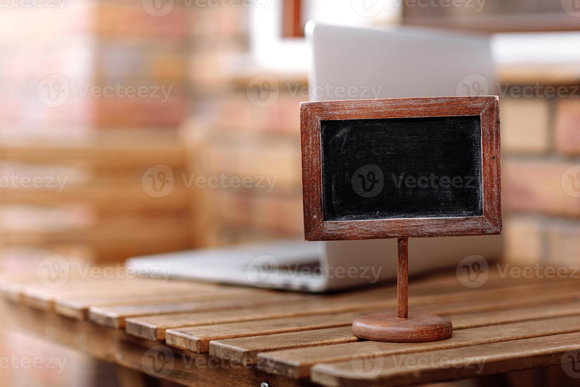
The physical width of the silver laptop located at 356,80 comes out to 0.282m.
